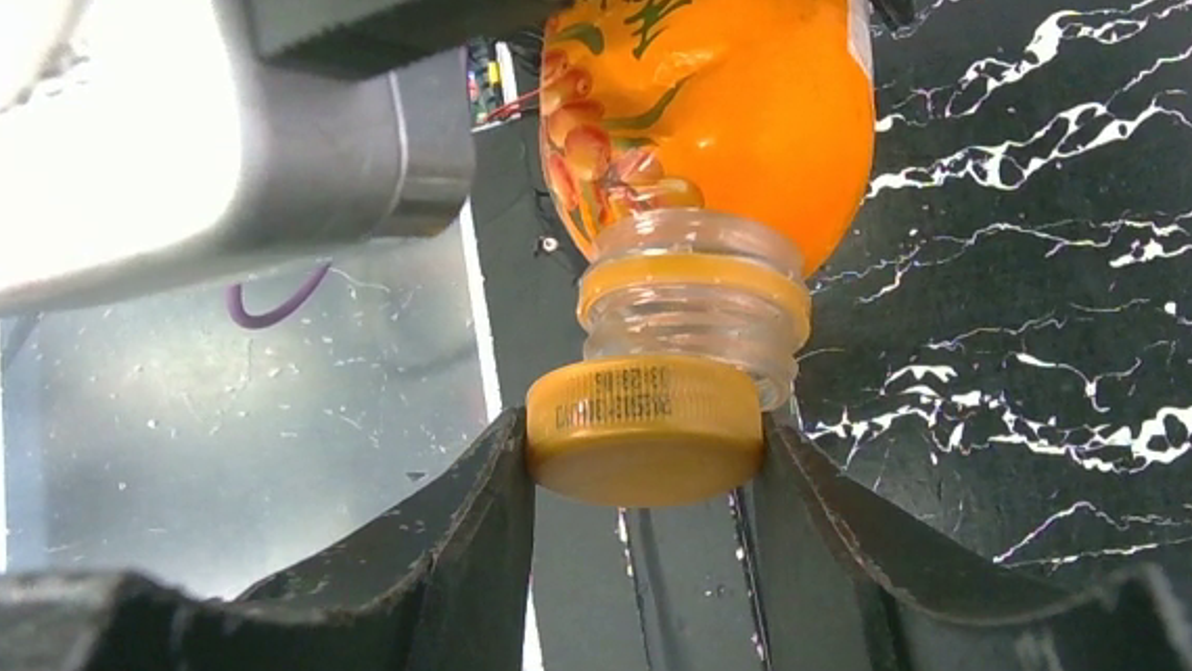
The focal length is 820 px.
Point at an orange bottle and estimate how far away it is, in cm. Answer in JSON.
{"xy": [707, 80], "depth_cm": 13.5}
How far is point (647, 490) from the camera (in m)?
0.136
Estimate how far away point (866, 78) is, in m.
0.149
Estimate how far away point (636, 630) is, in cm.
43.6
